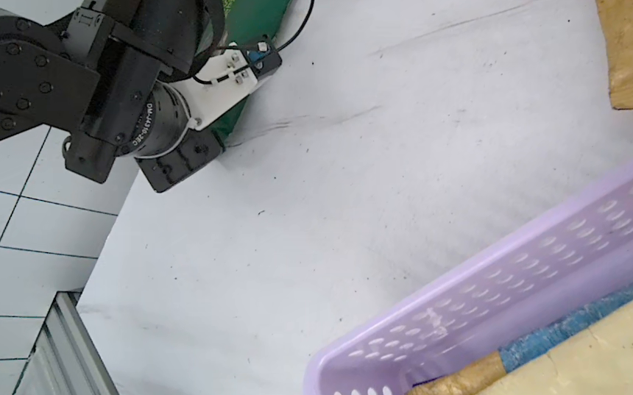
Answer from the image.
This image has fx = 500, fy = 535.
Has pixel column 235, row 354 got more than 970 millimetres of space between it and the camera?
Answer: No.
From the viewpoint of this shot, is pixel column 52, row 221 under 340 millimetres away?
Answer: No.
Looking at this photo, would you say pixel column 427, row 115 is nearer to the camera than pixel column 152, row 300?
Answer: Yes.
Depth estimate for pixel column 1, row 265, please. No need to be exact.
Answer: 621 millimetres.
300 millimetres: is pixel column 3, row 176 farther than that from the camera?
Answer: Yes.
